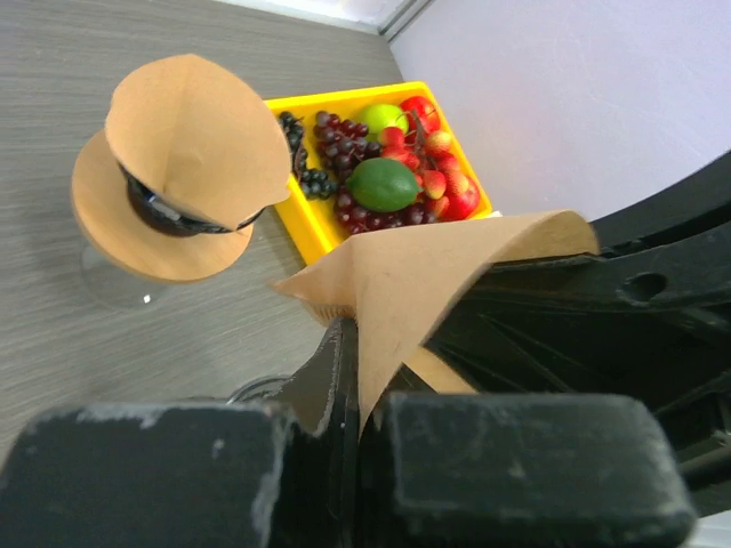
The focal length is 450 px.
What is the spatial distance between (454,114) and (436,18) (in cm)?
17.0

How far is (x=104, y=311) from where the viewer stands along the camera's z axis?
388 millimetres

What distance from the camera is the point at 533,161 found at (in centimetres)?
74.1

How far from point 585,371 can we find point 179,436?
0.121 meters

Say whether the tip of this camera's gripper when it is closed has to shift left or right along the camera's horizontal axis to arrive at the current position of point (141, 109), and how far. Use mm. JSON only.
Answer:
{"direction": "left", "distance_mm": 122}

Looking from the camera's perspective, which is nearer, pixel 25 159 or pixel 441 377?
pixel 441 377

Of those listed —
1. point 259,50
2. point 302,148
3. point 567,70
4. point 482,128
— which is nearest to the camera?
point 302,148

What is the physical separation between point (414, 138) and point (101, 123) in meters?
0.399

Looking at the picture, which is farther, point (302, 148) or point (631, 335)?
point (302, 148)

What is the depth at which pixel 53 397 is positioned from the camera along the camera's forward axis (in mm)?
346

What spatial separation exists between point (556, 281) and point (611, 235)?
2.1 cm

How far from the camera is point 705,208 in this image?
10.6cm

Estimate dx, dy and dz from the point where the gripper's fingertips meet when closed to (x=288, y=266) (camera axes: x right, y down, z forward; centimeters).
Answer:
(-8.8, -3.0, 37.9)

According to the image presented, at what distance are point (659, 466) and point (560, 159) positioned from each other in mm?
766

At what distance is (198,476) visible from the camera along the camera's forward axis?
0.031 m

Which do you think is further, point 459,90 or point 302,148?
point 459,90

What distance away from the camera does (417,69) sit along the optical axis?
845 millimetres

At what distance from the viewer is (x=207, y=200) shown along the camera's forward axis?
286mm

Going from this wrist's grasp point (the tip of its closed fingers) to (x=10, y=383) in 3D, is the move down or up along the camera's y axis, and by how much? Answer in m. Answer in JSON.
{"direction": "down", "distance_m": 0.062}

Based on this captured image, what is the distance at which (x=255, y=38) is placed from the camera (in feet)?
2.010

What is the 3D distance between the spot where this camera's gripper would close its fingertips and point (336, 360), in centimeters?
4.4

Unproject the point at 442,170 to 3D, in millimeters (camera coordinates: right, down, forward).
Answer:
(106, -147, 625)

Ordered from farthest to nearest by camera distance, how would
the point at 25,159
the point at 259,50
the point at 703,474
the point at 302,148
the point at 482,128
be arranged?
the point at 482,128
the point at 259,50
the point at 302,148
the point at 25,159
the point at 703,474

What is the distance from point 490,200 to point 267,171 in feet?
1.984

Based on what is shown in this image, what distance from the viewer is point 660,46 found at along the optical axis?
1.945ft

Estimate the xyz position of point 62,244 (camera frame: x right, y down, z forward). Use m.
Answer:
(-0.263, -0.027, 0.384)

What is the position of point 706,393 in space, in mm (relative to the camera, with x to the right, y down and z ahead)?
(77, 26, 100)
